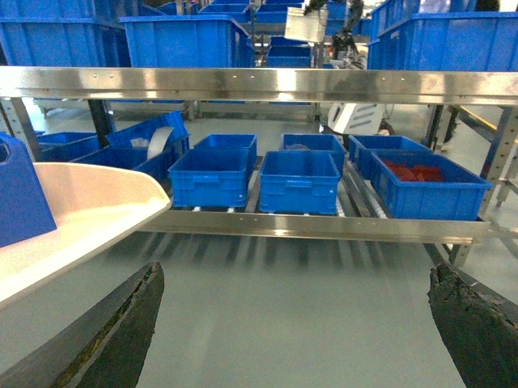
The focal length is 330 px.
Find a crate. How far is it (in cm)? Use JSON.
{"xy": [456, 198], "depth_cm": 125.1}
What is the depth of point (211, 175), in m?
1.35
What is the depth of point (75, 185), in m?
0.29
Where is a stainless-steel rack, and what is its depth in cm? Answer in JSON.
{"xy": [110, 82], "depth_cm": 105.5}
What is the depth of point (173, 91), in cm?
106.4
